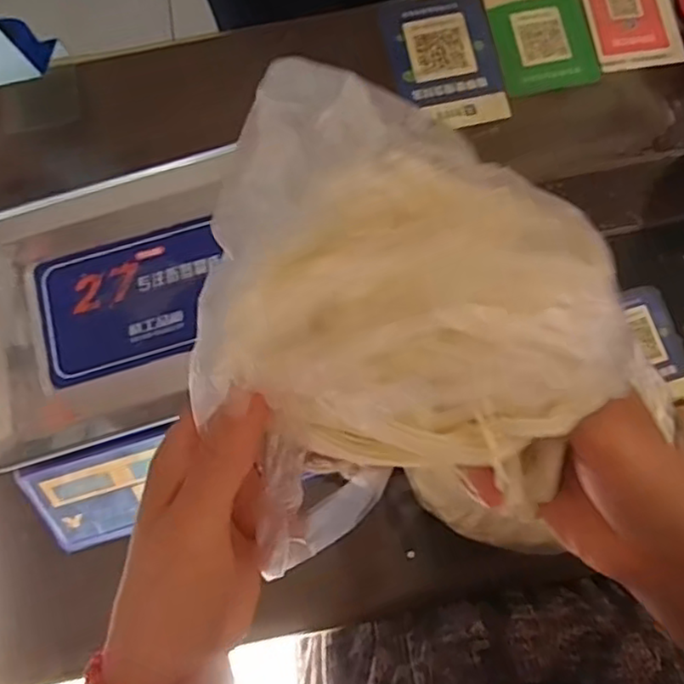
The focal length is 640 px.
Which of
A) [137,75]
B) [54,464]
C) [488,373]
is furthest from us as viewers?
[137,75]

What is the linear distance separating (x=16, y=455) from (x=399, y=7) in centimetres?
65.2

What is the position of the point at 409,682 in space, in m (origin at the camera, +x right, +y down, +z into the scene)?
(0.049, 0.235, 0.459)

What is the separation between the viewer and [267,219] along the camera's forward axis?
0.758ft

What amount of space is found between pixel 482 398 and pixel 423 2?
2.357ft

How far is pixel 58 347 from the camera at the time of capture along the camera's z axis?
2.012ft

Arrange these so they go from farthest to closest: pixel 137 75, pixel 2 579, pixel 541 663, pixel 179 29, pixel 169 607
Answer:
pixel 179 29, pixel 137 75, pixel 2 579, pixel 541 663, pixel 169 607

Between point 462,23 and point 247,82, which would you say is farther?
point 247,82

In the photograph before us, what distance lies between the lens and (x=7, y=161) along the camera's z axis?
2.739 ft

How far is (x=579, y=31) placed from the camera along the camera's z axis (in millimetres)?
740

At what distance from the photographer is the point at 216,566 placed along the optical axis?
0.25 m

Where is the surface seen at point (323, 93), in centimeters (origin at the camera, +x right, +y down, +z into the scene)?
(-0.6, -9.0, 22.9)

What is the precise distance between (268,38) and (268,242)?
0.74 metres

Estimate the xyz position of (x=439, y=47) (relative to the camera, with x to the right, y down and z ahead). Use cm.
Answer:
(12.0, -36.1, 75.9)

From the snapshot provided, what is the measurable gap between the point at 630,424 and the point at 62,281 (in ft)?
1.77

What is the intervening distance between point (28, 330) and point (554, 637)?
1.731 feet

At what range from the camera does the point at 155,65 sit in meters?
0.87

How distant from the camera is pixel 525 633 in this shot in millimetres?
457

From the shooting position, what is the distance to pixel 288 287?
0.24m

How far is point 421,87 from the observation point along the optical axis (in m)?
0.75

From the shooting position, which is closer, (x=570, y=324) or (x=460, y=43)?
(x=570, y=324)

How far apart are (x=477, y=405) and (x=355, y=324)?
56mm

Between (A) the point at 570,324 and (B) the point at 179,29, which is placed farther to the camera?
(B) the point at 179,29
